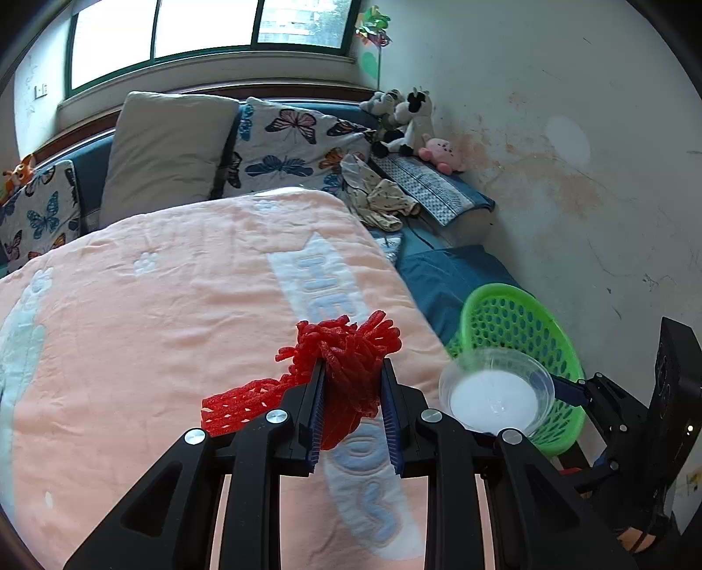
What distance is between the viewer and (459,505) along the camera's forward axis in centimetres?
4.2

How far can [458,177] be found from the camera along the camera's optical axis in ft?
3.34

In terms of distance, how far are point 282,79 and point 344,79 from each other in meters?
0.47

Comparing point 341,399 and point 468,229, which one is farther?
point 468,229

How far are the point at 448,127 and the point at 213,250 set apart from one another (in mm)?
1180

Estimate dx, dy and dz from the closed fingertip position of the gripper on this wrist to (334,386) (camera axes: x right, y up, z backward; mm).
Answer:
(-6, -3, 18)

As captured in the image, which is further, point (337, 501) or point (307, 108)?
point (307, 108)

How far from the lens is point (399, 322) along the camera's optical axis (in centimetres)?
31.0

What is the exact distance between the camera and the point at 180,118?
68.0 centimetres

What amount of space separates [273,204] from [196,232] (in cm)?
14.0

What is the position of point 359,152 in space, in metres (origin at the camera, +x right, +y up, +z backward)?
(0.041, 0.642, -1.071)

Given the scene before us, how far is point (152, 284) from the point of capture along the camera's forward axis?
10.90 inches

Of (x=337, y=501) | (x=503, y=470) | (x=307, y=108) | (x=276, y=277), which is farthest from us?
(x=307, y=108)

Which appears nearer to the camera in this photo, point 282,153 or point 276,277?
point 276,277

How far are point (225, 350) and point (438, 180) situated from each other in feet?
3.31

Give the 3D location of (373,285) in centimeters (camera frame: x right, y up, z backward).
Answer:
(3.0, 1.6, -34.1)

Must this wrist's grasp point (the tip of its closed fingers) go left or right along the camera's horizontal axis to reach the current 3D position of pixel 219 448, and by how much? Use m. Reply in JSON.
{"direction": "left", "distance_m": 0.039}

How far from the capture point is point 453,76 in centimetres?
84.5

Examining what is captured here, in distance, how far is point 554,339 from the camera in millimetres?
368

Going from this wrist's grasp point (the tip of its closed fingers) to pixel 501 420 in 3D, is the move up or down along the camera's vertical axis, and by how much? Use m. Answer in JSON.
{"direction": "down", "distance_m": 0.056}

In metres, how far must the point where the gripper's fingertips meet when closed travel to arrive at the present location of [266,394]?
0.05

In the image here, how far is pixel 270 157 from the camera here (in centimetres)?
91.5

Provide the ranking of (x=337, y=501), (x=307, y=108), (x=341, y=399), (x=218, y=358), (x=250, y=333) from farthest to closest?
1. (x=307, y=108)
2. (x=250, y=333)
3. (x=218, y=358)
4. (x=337, y=501)
5. (x=341, y=399)

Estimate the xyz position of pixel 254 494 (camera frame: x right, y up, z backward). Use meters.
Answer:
(-0.021, -0.043, -0.045)

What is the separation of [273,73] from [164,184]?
3.741ft

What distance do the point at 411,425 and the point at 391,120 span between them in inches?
53.25

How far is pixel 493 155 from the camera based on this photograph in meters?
0.87
